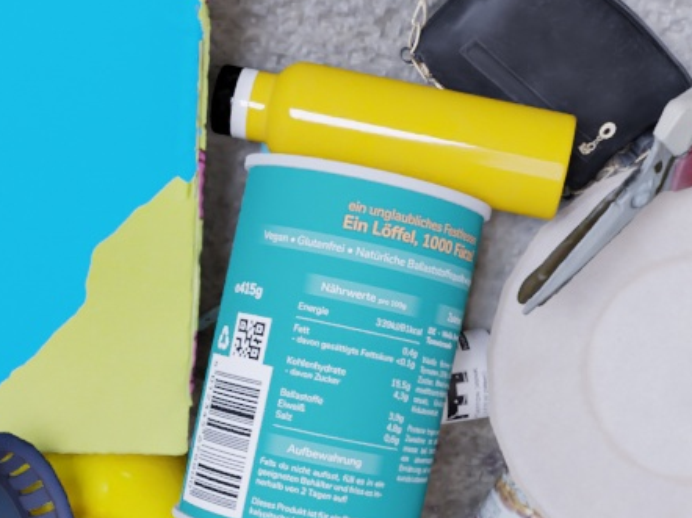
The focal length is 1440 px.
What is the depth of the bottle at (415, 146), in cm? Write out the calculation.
Edge pixels: (209, 97), (567, 169)
Real size ≈ 14.8 cm
Size in the image = √((567 − 209)² + (169 − 97)²) = 365 px
Distance from the camera = focal length × real size ÷ size in the image = 1440 × 14.8 ÷ 365 = 58.4 cm
